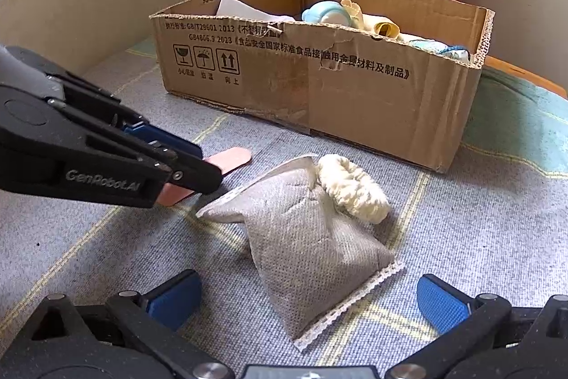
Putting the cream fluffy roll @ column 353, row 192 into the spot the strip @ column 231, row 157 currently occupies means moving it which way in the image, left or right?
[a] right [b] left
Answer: b
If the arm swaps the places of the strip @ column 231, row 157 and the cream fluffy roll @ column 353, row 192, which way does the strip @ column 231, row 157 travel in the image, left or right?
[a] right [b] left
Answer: a
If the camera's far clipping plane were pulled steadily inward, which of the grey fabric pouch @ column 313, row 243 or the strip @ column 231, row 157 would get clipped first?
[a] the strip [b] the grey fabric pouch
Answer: a
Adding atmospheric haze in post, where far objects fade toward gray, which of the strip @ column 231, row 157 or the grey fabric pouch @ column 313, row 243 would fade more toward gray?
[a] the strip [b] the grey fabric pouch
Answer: a
